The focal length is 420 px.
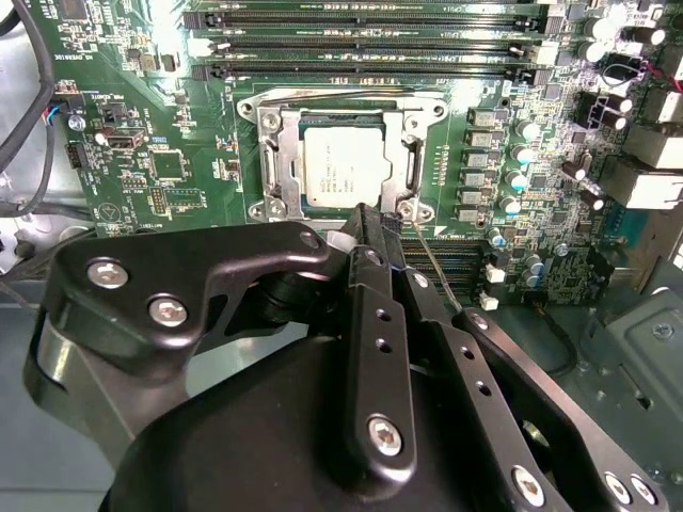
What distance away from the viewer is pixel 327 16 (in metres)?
0.18

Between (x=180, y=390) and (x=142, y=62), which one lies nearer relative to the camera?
(x=180, y=390)

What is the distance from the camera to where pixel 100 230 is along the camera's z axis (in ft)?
0.80

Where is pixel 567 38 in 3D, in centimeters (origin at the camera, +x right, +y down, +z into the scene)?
(10.3, -9.7, 18.9)

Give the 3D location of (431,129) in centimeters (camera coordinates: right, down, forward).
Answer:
(4.6, -6.2, 21.2)

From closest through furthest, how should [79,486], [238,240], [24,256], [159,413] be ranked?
[159,413], [238,240], [79,486], [24,256]

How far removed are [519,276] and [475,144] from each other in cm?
9.3

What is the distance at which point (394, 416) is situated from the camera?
6.7cm

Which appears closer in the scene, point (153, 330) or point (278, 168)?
point (153, 330)

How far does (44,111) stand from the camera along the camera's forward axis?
19.1cm

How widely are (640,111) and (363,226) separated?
162 mm

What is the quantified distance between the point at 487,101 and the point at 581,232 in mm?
97

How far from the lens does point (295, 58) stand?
0.633 feet

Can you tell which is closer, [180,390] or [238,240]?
[180,390]

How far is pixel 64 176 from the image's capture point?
0.24m

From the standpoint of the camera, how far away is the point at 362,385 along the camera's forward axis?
0.232 ft

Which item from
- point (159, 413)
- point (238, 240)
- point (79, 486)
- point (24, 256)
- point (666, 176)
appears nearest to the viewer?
point (159, 413)

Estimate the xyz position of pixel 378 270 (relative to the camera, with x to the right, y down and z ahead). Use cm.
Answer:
(1.0, 0.5, 11.6)

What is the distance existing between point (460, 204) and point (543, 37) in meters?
0.09

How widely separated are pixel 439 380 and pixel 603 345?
0.17 m

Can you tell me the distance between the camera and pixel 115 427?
6.3cm

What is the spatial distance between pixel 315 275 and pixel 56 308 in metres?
0.06

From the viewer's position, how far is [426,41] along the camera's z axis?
189 millimetres
